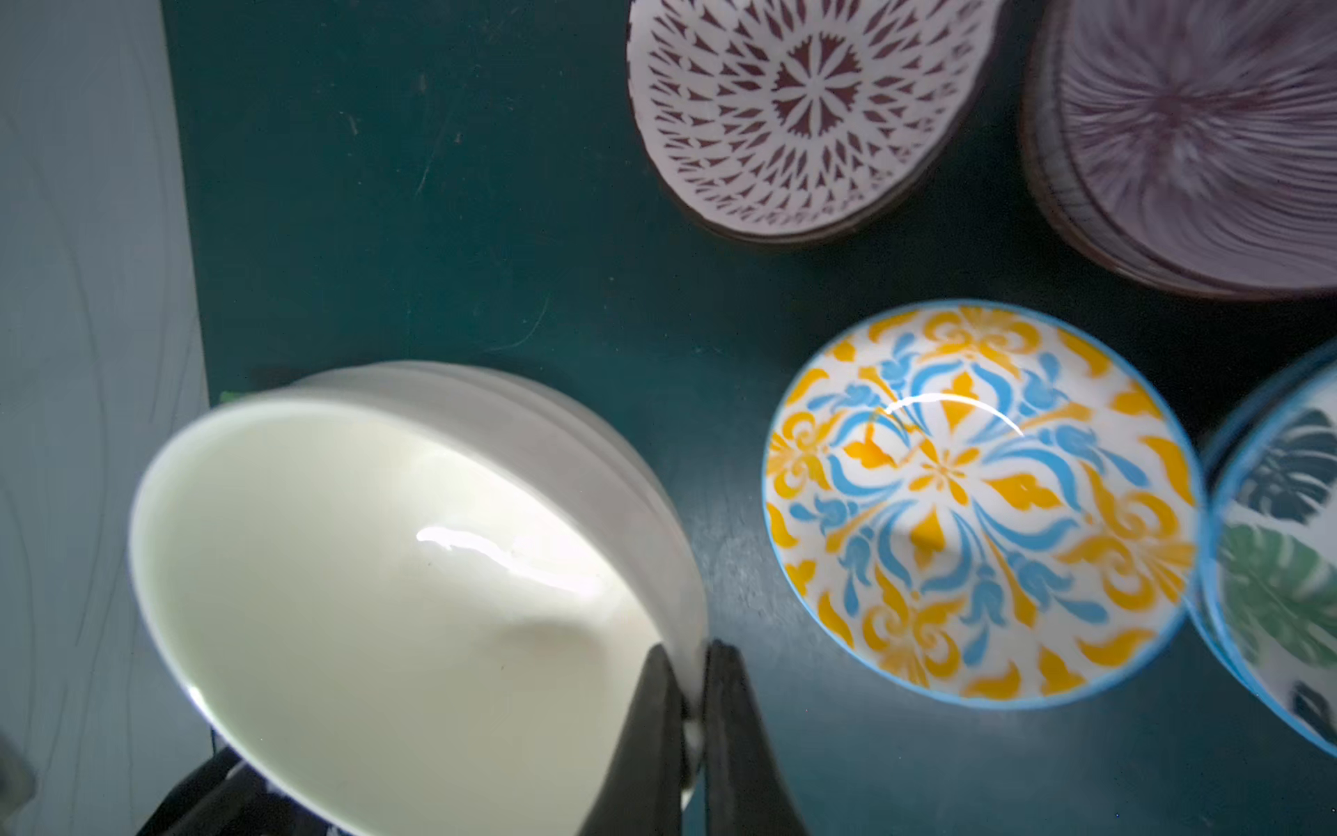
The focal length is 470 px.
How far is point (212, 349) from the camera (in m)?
0.386
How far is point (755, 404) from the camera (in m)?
0.234
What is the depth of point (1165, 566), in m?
0.140
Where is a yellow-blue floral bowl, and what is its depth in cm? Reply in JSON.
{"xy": [982, 477], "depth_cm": 17.7}
